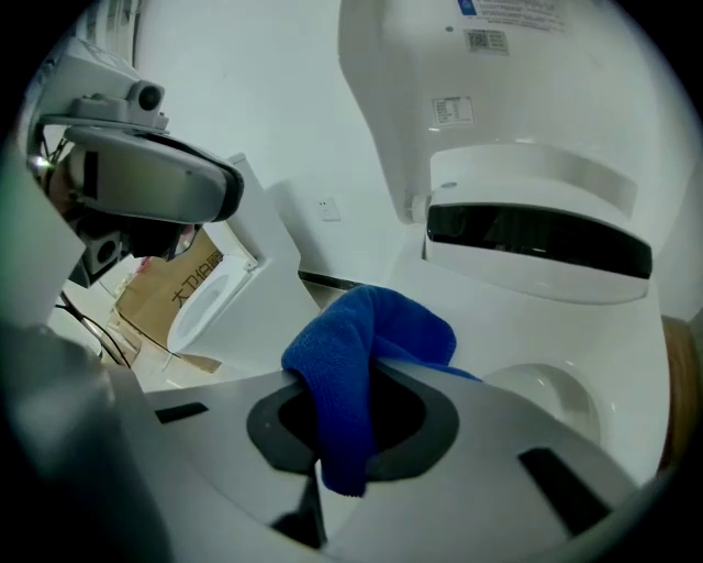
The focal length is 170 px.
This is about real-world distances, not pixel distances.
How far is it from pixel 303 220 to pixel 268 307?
369 mm

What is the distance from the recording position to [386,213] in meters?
0.463

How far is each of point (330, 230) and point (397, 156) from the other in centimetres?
46.6

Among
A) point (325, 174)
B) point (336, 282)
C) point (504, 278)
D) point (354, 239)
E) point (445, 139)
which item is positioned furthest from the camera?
point (336, 282)

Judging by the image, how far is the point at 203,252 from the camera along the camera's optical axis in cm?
67.5

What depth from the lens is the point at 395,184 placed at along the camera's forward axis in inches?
7.68

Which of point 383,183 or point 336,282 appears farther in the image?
point 336,282

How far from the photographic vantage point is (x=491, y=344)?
0.402 ft

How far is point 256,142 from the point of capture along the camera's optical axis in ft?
1.430

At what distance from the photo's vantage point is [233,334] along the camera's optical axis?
0.460 metres

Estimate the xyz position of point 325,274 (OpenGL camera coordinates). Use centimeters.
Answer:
(-15.6, 1.3, -89.3)

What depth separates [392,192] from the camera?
19.6 cm

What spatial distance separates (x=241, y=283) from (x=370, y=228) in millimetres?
458

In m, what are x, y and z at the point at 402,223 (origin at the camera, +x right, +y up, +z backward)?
(0.068, 0.075, -0.224)

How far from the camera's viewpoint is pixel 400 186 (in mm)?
201

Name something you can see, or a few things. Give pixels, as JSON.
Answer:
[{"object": "blue cloth", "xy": [364, 359]}]

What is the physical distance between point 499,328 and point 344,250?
1.964 ft

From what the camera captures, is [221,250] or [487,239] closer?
[487,239]
